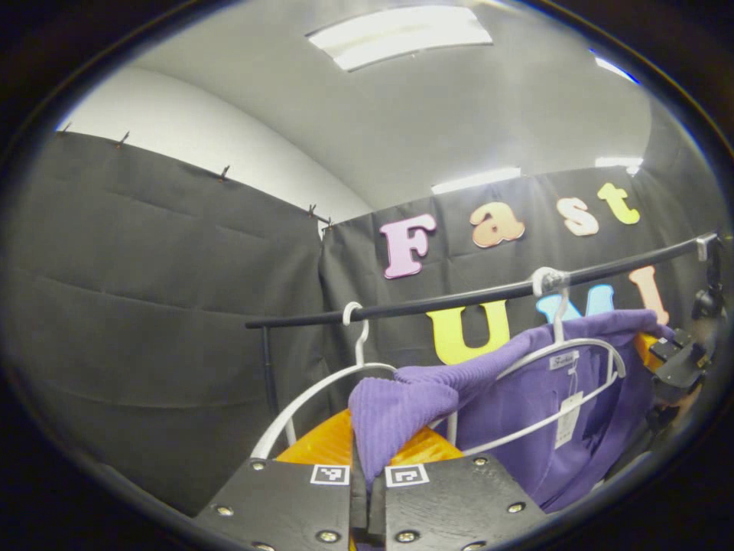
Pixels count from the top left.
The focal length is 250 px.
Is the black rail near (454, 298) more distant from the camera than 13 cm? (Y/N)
Y.
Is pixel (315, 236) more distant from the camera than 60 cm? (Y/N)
Y.
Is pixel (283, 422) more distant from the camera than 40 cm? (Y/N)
N.
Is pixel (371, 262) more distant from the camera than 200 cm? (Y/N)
N.
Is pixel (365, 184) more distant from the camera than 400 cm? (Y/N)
N.
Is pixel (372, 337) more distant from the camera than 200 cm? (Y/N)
N.
